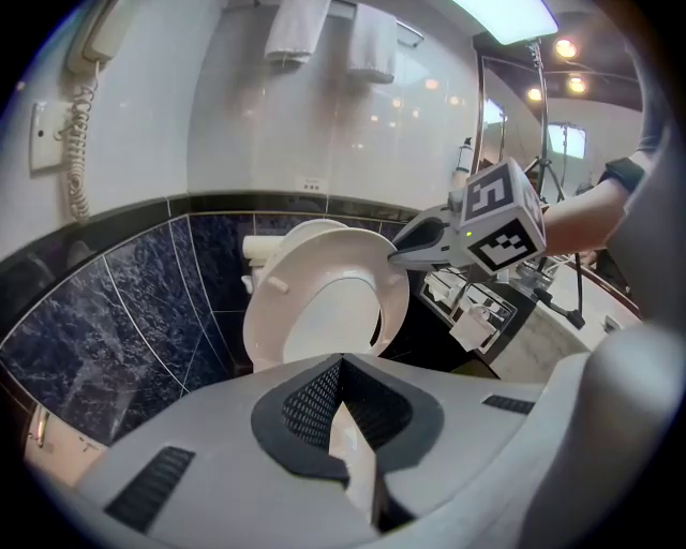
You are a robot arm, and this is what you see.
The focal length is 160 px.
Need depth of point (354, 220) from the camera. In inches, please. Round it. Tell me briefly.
The distance between the lens and point (354, 220) is 23 inches.
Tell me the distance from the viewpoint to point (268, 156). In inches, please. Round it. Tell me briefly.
The camera is separated from point (268, 156) by 16 inches.
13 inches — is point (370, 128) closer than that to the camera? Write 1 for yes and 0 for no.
0
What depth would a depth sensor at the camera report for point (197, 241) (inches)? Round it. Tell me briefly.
The camera's distance to point (197, 241) comes out to 18 inches.
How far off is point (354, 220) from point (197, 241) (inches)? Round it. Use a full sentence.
The direct distance between point (197, 241) and point (354, 220) works out to 22 inches.
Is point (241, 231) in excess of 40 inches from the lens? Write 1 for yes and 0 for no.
0
